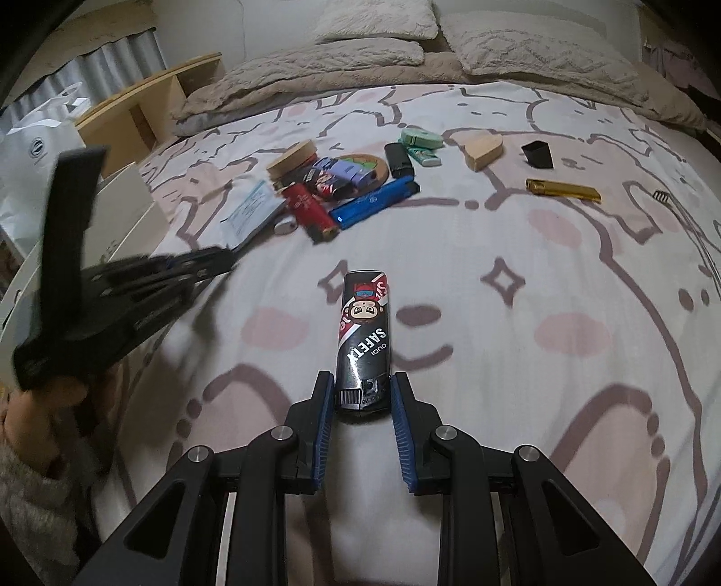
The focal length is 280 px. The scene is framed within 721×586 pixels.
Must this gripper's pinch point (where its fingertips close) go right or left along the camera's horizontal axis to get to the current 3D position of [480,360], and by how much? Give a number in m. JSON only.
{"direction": "right", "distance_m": 0.055}

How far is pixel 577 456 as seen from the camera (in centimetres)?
8.2

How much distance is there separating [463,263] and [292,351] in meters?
0.112

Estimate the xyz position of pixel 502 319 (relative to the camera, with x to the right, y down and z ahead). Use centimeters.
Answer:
(7.2, 0.5, 13.2)

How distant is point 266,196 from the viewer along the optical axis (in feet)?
0.775

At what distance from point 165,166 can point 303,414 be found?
2.545 feet

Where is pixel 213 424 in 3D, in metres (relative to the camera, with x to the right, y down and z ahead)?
(-0.082, 0.063, 0.127)

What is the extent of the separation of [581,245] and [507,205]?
67 millimetres

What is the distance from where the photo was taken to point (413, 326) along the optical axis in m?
0.142

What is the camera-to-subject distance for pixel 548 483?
0.050 metres

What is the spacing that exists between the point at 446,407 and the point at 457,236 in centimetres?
11.4

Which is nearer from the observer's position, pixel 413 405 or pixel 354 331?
pixel 413 405

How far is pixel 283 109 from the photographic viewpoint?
20.81 inches

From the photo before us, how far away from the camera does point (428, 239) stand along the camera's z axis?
0.178 m

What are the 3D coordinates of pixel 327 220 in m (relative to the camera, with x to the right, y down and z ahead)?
(-0.027, -0.067, 0.202)

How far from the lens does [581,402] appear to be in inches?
3.75

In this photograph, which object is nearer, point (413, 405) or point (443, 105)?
point (413, 405)

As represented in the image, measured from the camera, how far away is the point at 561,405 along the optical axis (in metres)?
0.098

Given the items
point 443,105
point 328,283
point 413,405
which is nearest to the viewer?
point 413,405

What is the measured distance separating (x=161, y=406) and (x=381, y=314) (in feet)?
0.506

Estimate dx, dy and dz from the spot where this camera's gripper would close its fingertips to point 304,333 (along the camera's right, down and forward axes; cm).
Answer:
(-3.3, -2.3, 2.3)

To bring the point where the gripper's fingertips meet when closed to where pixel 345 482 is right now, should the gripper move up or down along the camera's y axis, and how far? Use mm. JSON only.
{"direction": "down", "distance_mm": 36}

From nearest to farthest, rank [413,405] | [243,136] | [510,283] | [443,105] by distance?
1. [413,405]
2. [510,283]
3. [443,105]
4. [243,136]

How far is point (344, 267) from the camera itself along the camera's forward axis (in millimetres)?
177

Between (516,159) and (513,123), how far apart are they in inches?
5.63

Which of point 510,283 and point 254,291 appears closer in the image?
point 510,283

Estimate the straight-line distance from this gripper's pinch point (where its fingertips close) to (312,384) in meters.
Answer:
0.026
